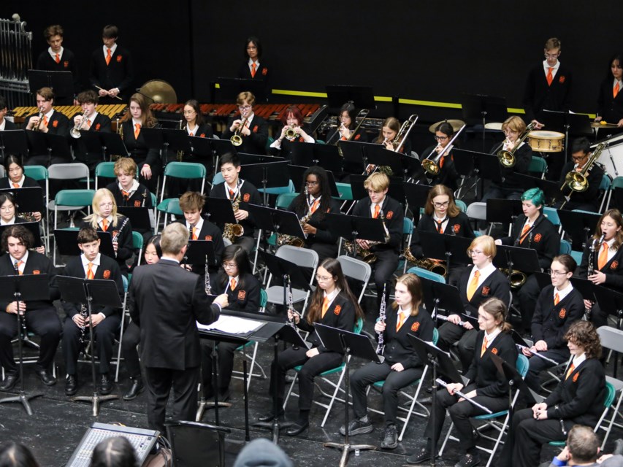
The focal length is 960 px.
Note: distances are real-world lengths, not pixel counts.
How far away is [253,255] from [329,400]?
2634 mm

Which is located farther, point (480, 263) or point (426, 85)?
point (426, 85)

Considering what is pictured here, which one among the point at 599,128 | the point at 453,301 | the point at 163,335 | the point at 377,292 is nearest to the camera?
the point at 163,335

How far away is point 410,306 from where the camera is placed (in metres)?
7.75

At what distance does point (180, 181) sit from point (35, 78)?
2.96 meters

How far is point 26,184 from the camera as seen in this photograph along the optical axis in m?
10.7

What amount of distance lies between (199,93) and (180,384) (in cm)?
986

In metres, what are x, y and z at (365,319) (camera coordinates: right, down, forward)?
(0.55, 0.87, 9.69)

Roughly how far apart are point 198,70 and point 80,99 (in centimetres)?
406

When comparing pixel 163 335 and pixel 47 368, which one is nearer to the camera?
pixel 163 335

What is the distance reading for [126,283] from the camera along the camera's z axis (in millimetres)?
8890

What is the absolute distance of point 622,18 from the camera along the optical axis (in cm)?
1273

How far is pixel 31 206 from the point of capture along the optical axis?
10.00 m

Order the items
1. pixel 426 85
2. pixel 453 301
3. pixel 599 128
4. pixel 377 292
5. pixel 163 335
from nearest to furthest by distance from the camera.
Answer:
pixel 163 335, pixel 453 301, pixel 377 292, pixel 599 128, pixel 426 85

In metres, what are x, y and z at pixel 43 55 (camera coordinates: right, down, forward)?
(-3.87, -2.57, 13.87)

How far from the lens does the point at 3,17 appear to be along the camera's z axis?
15.4 m

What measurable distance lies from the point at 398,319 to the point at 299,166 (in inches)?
138

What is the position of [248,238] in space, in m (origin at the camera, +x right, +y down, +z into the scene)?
(-0.67, 0.05, 10.19)

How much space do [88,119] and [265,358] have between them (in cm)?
478

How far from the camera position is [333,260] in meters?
7.94

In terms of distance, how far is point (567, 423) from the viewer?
681cm

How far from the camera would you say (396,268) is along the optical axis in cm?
964
